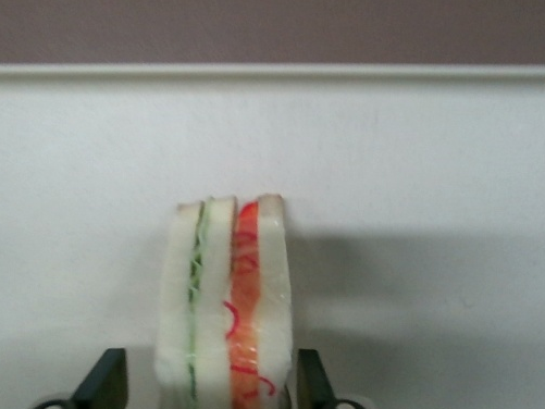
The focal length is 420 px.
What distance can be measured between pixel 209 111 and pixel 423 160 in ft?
0.332

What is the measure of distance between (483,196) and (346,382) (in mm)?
110

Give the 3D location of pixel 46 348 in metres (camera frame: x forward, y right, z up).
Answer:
(0.196, -0.111, -0.071)

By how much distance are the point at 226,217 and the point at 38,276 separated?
10.2cm

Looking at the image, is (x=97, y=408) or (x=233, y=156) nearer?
(x=97, y=408)

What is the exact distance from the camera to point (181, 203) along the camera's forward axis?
0.195 m

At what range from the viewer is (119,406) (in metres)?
0.137

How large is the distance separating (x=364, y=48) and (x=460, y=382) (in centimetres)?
16.6

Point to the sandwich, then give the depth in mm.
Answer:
[224,334], 139 mm

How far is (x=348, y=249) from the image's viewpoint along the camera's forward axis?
20.1 centimetres

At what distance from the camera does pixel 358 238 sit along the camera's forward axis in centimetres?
20.1

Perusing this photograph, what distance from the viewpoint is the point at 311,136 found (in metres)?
0.197

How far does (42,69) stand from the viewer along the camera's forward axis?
187 mm

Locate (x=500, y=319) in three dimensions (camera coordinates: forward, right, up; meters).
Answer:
(0.207, 0.110, -0.056)

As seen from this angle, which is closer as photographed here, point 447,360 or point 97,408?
point 97,408

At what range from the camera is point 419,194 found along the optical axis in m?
0.201

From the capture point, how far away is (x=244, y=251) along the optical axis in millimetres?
157

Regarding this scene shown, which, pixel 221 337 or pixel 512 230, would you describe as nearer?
pixel 221 337

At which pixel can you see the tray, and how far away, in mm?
(26, 180), 191 mm
